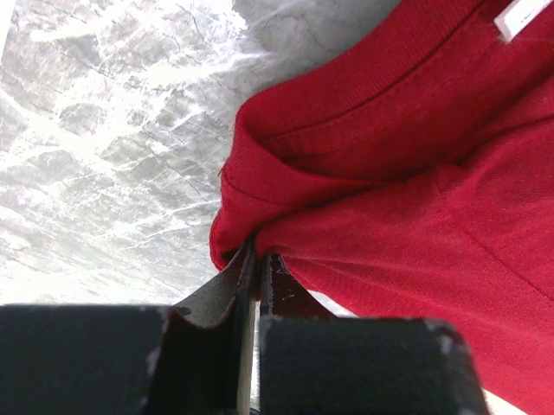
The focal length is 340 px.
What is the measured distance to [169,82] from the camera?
10.4cm

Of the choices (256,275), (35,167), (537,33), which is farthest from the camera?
(35,167)

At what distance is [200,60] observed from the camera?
9.8 cm

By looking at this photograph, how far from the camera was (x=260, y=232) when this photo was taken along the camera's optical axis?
136 mm

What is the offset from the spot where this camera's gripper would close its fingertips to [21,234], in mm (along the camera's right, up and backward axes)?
(-123, 5, -20)

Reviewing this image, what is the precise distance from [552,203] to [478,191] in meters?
0.02

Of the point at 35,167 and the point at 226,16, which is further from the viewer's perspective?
the point at 35,167

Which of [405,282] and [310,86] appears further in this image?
[405,282]

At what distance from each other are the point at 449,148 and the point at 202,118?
80mm

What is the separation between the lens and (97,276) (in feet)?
0.61

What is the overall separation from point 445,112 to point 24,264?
21.8cm

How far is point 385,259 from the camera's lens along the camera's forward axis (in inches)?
5.20

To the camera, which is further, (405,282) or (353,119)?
(405,282)

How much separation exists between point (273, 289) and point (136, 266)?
0.367ft

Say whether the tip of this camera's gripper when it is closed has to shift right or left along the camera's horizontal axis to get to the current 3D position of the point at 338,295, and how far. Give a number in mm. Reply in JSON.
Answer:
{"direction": "right", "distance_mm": 35}

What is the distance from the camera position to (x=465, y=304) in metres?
0.15

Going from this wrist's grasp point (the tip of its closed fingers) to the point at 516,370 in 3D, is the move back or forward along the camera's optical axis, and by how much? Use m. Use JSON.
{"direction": "forward", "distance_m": 0.024}

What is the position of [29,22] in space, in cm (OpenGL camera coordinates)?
(-7.1, 5.4, -9.6)

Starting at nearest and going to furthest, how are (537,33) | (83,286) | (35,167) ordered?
(537,33) → (35,167) → (83,286)

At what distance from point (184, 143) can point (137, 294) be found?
0.12 m

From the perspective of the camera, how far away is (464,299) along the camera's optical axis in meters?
0.14

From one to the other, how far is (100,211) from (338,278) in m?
0.11

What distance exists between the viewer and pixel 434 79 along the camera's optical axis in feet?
0.30

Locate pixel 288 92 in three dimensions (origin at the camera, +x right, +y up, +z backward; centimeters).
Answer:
(0.4, 3.5, -10.0)

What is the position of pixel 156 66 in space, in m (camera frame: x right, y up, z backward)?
(-0.036, 0.043, -0.101)

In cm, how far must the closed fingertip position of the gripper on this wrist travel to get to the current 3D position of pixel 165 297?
8.0

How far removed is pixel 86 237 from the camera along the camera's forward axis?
16.3 centimetres
